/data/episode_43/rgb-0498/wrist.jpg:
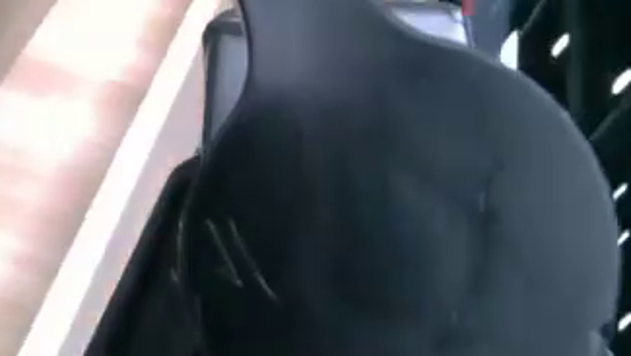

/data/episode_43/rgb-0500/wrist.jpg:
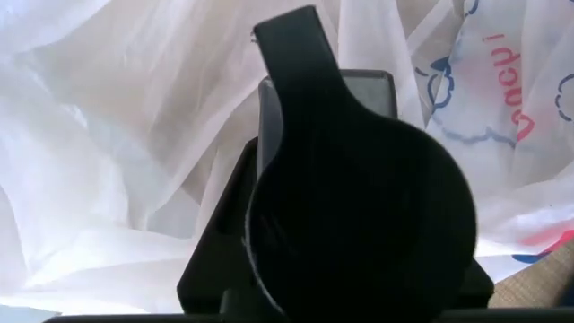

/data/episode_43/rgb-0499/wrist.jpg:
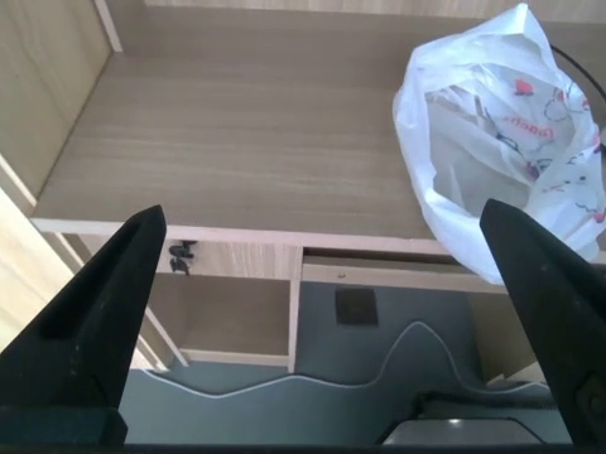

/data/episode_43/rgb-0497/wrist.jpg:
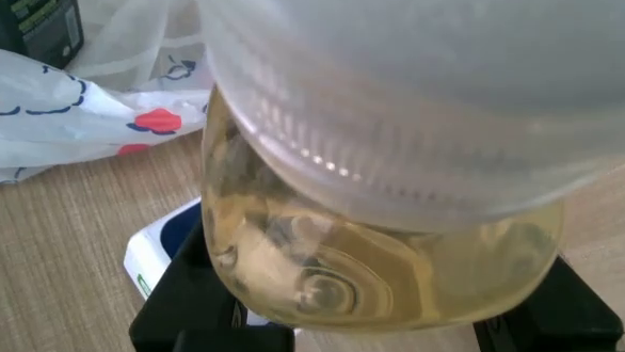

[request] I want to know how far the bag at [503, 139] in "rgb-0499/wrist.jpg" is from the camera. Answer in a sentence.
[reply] The distance from the camera to the bag at [503, 139] in "rgb-0499/wrist.jpg" comes out to 57.1 cm.
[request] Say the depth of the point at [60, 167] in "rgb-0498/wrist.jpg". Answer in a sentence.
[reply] Seen from the camera, the point at [60, 167] in "rgb-0498/wrist.jpg" lies at a depth of 73.3 cm.
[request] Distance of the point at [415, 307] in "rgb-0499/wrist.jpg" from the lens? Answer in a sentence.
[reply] In camera coordinates, the point at [415, 307] in "rgb-0499/wrist.jpg" has a depth of 118.3 cm.
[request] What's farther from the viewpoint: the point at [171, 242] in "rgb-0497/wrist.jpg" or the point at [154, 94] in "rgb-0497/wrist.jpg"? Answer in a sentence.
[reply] Of the point at [171, 242] in "rgb-0497/wrist.jpg" and the point at [154, 94] in "rgb-0497/wrist.jpg", the one sitting further away is the point at [154, 94] in "rgb-0497/wrist.jpg".
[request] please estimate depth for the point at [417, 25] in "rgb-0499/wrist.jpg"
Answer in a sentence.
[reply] The distance from the camera to the point at [417, 25] in "rgb-0499/wrist.jpg" is 73.0 cm.
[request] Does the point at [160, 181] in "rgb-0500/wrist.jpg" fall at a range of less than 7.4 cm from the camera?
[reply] no
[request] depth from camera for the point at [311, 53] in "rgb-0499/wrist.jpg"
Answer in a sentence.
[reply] The distance from the camera to the point at [311, 53] in "rgb-0499/wrist.jpg" is 66.9 cm.
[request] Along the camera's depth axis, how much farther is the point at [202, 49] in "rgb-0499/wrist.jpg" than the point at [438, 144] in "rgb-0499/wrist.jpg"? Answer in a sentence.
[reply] With the point at [438, 144] in "rgb-0499/wrist.jpg" set to zero depth, the point at [202, 49] in "rgb-0499/wrist.jpg" sits at 11.1 cm.
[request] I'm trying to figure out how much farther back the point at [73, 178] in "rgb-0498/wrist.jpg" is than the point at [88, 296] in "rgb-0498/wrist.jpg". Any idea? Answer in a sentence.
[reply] Along the optical axis, the point at [73, 178] in "rgb-0498/wrist.jpg" is offset behind the point at [88, 296] in "rgb-0498/wrist.jpg" by 23.0 cm.
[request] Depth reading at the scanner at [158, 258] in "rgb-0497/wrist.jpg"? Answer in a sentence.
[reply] Measured from the camera, the scanner at [158, 258] in "rgb-0497/wrist.jpg" is 17.7 cm away.
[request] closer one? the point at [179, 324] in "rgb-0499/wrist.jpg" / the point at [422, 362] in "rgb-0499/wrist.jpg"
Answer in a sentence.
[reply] Of the point at [179, 324] in "rgb-0499/wrist.jpg" and the point at [422, 362] in "rgb-0499/wrist.jpg", the shallower in depth is the point at [179, 324] in "rgb-0499/wrist.jpg".
